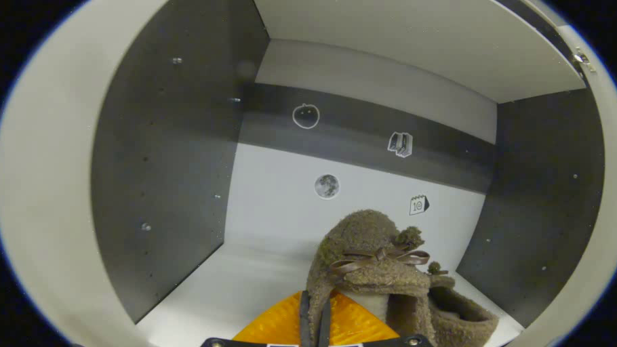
distance from camera to the point at (476, 77) (centimetres): 23.6
lens-to-point at (273, 135) distance (centimetres): 34.0
distance camera to the point at (257, 234) (centimetres): 35.9
estimated depth of the point at (188, 178) (centimetres): 21.5
